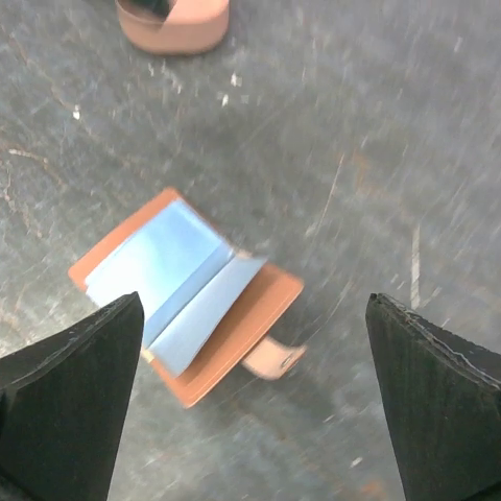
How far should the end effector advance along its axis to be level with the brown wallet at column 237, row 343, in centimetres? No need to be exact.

5cm

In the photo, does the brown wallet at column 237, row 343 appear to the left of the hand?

yes

